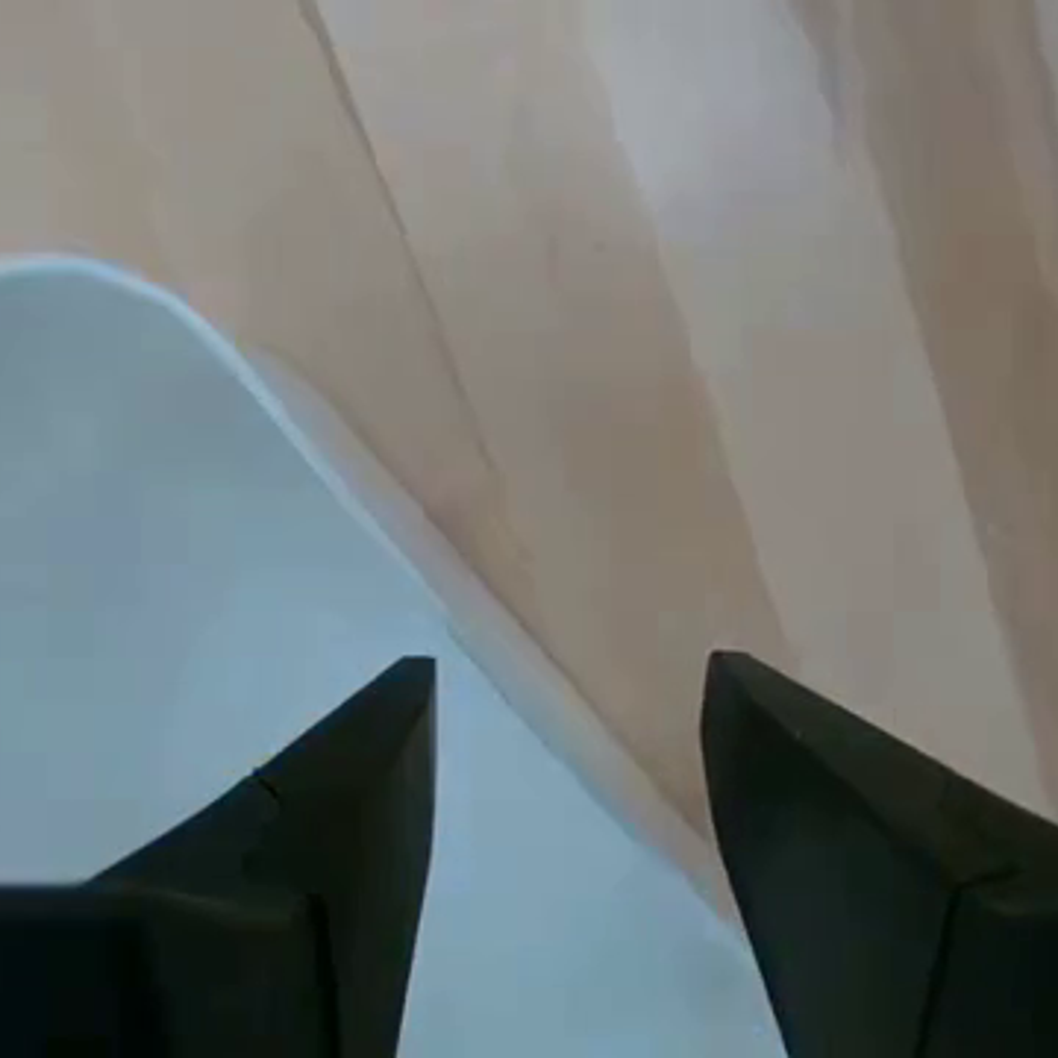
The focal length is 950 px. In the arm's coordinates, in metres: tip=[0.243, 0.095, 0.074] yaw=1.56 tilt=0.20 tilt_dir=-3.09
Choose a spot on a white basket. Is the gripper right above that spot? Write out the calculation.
White basket: at (133, 568)
Going straight down, the gripper lands at: (526, 549)
Gap right in the picture ≈ -0.083 m
Gap up in the picture ≈ -0.005 m
Picture right, in the arm's axes = (cos(yaw), sin(yaw)) = (cos(1.56), sin(1.56)) = (0.011, 1.000)
Picture up, in the arm's axes = (-sin(yaw), cos(yaw)) = (-1.000, 0.011)
Move = gap right · picture right + gap up · picture up = -0.083 · (0.011, 1.000) + (-0.005) · (-1.000, 0.011) = (0.004, -0.083) m
New position = tip + move = (0.243, 0.095) + (0.004, -0.083) = (0.247, 0.012) m
Distance to move = √(0.004² + (-0.083)²) = 0.083 m
Lined up (within 0.02 m)? 0.083 ≥ 0.02, so no
